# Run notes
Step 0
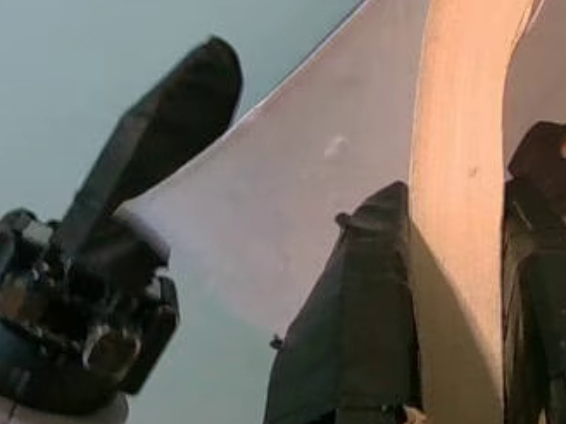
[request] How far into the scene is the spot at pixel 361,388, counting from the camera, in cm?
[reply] 6.7 centimetres from the camera.
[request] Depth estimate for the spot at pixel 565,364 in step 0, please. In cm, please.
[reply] Somewhere near 6.6 centimetres.
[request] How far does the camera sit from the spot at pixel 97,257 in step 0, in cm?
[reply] The depth is 21.9 centimetres.
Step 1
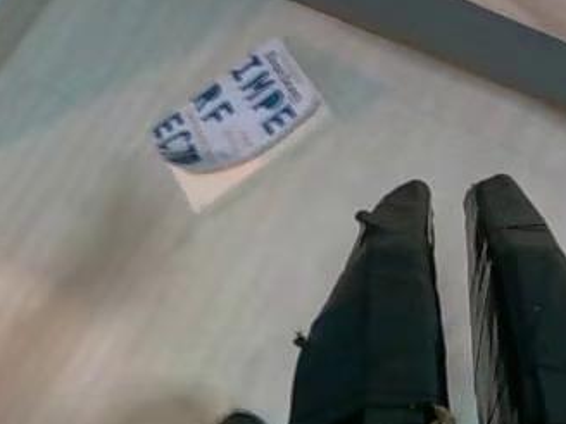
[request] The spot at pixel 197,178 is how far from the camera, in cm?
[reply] Roughly 83.0 centimetres.
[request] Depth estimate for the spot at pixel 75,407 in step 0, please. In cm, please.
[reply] Depth: 24.0 centimetres.
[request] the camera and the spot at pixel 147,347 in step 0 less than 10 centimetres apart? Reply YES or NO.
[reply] NO
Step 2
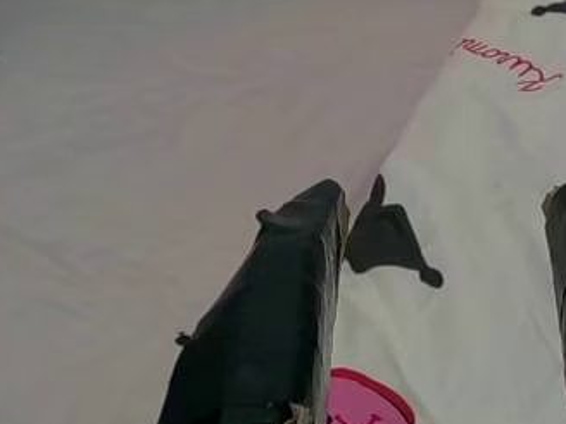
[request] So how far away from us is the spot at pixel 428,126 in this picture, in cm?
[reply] 64.8 centimetres.
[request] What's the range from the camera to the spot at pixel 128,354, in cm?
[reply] I'd estimate 62.9 centimetres.
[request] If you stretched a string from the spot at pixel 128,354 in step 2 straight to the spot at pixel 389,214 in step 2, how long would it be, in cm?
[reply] Estimated: 24.7 centimetres.
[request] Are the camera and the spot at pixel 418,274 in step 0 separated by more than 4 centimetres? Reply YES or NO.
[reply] YES
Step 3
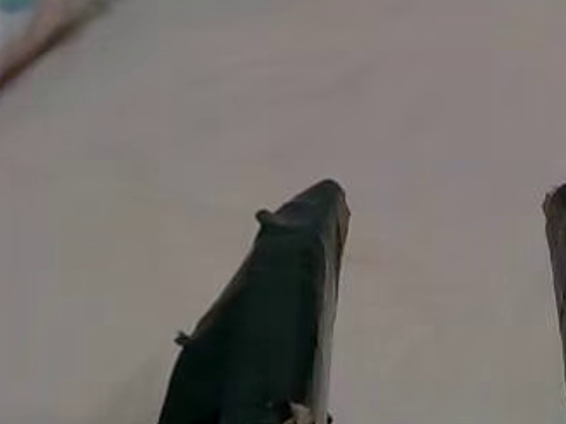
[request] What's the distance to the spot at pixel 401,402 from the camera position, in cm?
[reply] 48.0 centimetres, roughly.
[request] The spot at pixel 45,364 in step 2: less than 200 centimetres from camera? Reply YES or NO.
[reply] YES
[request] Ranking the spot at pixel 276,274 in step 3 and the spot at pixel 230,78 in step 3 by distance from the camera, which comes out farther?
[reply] That's the spot at pixel 230,78 in step 3.
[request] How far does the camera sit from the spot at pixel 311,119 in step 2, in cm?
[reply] Looks like 80.6 centimetres.
